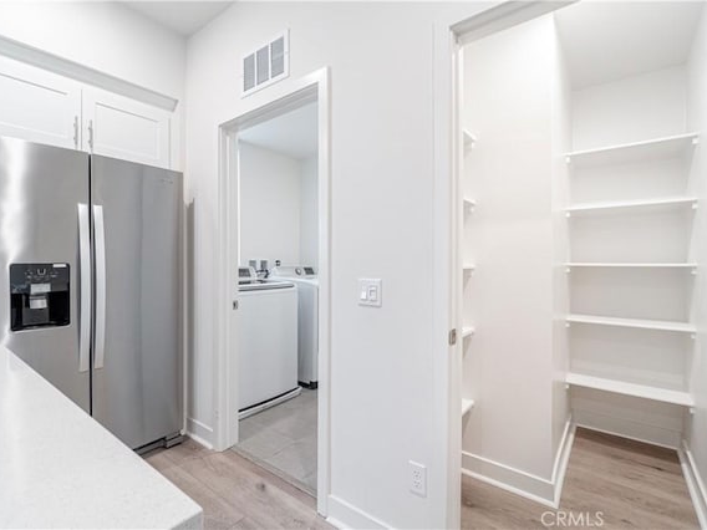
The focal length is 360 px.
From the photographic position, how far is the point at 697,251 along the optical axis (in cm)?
212

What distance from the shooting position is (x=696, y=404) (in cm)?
210

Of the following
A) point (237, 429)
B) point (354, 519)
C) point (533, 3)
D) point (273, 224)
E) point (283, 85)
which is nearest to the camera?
point (533, 3)

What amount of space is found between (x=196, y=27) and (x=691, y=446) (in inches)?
167

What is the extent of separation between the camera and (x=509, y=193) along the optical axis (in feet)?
6.61

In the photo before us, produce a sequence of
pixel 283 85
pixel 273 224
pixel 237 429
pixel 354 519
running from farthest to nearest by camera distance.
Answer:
1. pixel 273 224
2. pixel 237 429
3. pixel 283 85
4. pixel 354 519

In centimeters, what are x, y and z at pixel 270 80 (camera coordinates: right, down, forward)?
(-47, -104, 202)

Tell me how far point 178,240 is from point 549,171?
2.39 metres

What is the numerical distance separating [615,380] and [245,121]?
3.18m

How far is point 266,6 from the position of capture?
2057mm

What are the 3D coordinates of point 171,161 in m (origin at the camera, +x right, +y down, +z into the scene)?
(-1.34, -0.76, 2.62)

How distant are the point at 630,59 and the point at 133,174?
3.32 metres

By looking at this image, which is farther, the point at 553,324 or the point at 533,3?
the point at 553,324

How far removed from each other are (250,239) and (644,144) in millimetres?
3843

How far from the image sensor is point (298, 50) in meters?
1.89

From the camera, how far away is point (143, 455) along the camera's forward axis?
7.52 ft

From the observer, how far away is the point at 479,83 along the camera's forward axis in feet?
6.98

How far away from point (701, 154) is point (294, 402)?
11.0 ft

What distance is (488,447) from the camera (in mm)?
2071

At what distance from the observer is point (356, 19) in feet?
5.40

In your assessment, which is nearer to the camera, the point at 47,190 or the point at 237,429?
the point at 47,190

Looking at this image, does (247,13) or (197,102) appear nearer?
(247,13)

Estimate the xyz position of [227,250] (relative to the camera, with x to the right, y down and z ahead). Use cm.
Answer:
(-84, -9, 237)
